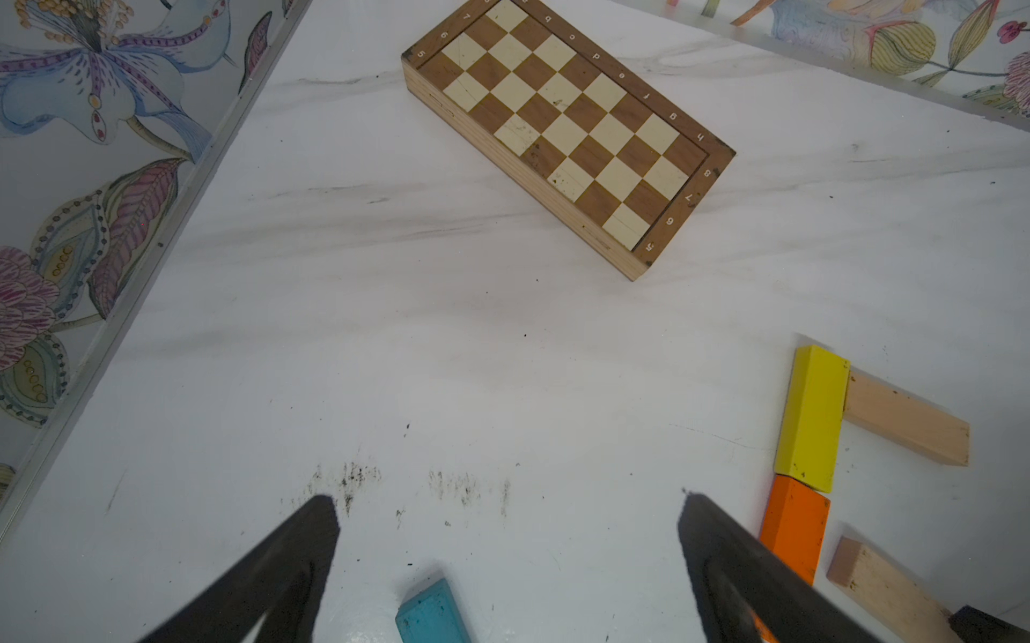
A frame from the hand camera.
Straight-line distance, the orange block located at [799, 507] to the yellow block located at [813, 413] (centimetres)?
They're about 5.8 centimetres apart.
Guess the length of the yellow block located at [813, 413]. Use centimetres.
About 8.8 centimetres.
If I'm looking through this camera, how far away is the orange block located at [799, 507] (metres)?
0.230 metres from the camera.
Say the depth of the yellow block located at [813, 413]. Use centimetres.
24.5 centimetres from the camera.
